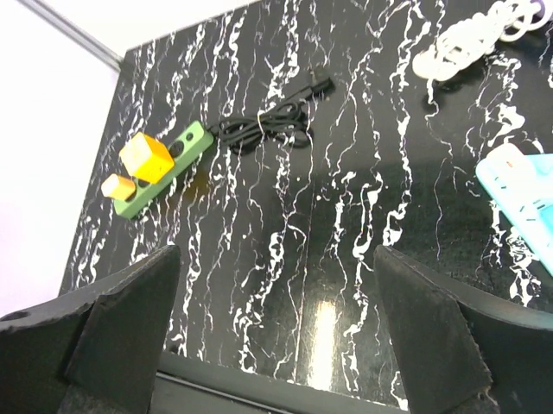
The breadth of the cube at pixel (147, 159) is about 84 mm.
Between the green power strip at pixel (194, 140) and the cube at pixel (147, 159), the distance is 92 mm.
